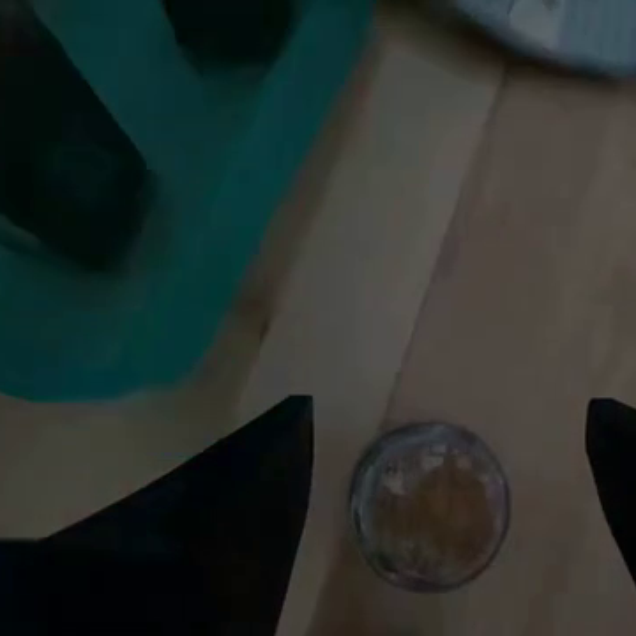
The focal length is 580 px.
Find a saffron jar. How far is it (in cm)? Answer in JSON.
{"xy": [430, 504], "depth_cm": 12.7}
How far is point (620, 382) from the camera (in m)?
0.20
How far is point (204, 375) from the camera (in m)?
0.19
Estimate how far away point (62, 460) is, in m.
0.18
